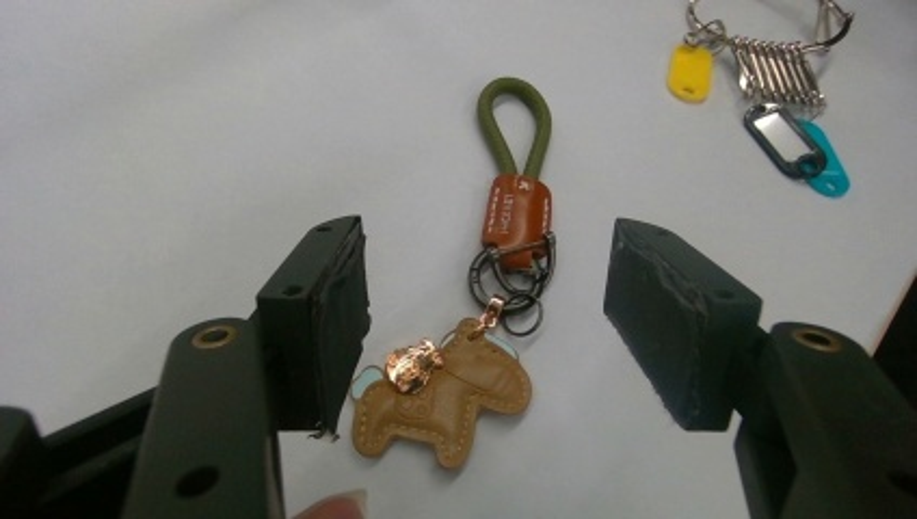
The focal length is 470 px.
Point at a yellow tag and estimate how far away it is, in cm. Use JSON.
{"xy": [693, 59], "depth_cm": 25.6}
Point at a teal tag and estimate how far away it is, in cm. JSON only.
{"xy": [831, 182], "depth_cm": 22.5}
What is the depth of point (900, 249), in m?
0.214
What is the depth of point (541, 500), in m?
0.144
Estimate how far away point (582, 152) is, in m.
0.217
